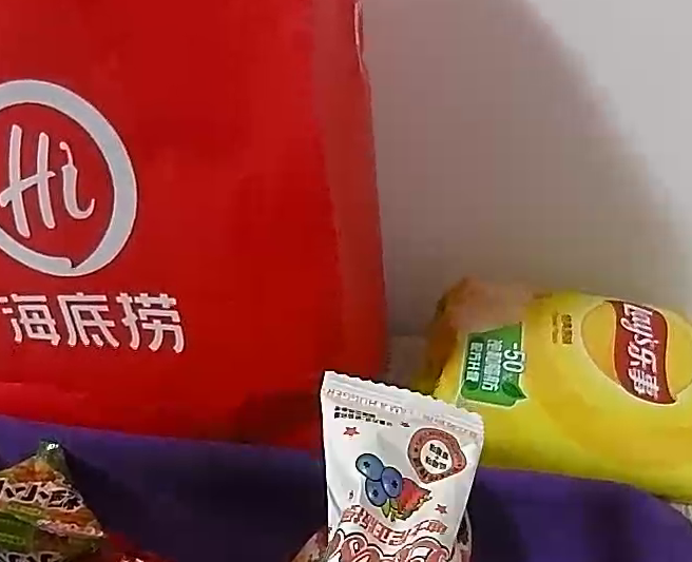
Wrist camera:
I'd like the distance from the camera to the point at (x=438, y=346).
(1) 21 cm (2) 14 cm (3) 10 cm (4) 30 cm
(4)

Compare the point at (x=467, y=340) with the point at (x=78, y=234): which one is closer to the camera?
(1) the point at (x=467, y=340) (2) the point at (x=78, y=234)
(2)

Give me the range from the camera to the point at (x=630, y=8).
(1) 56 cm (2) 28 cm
(2)

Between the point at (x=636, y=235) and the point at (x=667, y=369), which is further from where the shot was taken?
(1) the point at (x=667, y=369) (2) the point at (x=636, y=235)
(2)

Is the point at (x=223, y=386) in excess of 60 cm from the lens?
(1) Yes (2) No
(2)

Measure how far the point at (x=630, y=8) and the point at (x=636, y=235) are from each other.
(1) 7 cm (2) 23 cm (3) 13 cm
(3)

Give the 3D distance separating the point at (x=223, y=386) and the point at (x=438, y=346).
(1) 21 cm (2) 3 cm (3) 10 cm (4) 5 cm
(3)

